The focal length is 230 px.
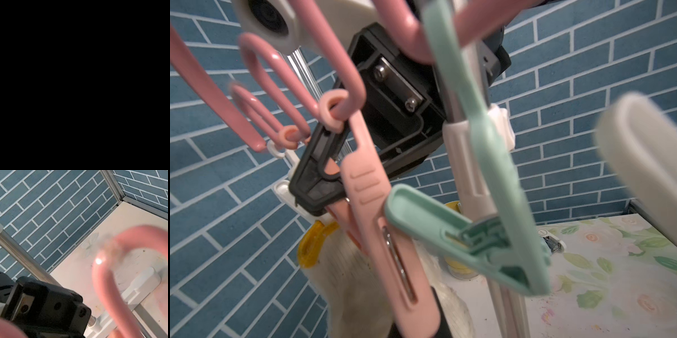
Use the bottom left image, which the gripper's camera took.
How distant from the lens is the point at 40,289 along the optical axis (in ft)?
0.617

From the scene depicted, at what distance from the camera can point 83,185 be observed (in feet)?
2.897

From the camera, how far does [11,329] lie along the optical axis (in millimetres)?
90

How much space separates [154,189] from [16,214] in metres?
0.483

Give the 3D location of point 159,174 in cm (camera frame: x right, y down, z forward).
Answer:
(21.5, -21.1, 61.2)

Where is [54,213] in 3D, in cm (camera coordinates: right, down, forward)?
(-10.7, -14.8, 88.1)

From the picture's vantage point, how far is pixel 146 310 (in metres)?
0.569

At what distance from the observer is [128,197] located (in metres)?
0.902

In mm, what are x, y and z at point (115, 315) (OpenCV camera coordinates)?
(11, 19, 80)

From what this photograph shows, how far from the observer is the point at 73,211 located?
911mm

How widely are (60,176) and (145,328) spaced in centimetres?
56.1

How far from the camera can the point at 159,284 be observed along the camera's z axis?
586mm

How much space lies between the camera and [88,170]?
867 millimetres

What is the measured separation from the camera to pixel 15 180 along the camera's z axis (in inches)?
30.47
